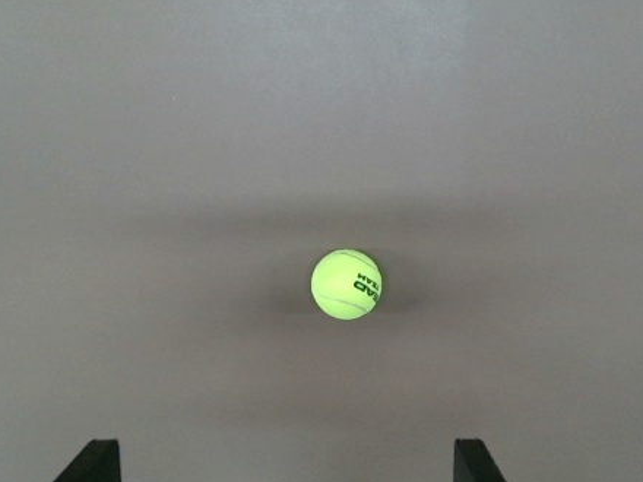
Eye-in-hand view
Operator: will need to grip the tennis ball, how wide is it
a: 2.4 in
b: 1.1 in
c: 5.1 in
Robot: a: 2.4 in
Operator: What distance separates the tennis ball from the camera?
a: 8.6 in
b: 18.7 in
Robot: b: 18.7 in
